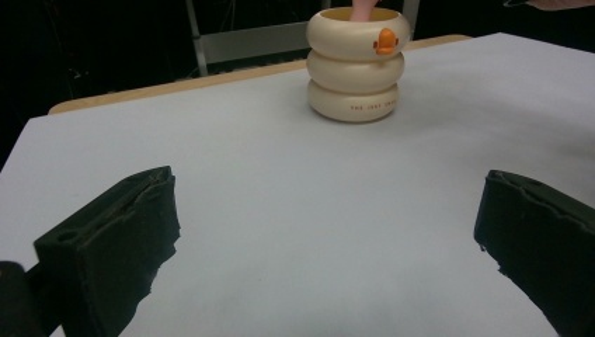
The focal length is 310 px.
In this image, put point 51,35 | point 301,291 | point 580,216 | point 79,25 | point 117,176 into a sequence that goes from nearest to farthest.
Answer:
point 580,216
point 301,291
point 117,176
point 51,35
point 79,25

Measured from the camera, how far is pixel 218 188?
0.245 m

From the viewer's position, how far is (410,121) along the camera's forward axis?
327 mm

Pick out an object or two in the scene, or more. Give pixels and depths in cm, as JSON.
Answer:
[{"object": "cup", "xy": [358, 69], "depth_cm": 28.7}]

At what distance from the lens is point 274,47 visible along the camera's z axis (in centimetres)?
182.3

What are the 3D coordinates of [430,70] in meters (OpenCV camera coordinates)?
(0.196, -0.145, 0.448)

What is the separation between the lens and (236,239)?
20.4cm

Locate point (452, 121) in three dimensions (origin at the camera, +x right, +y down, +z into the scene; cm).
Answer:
(16.6, -5.1, 32.4)

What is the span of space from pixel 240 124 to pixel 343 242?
0.186 metres

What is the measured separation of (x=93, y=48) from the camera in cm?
153.9

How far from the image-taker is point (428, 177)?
250 mm

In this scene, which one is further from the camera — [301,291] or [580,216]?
[301,291]

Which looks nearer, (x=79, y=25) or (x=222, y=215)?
(x=222, y=215)

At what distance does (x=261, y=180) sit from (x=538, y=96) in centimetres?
35.8

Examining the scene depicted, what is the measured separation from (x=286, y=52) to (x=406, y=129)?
1.715 m

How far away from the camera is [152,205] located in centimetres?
7.6

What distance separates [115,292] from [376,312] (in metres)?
0.137

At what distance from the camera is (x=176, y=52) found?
5.152ft
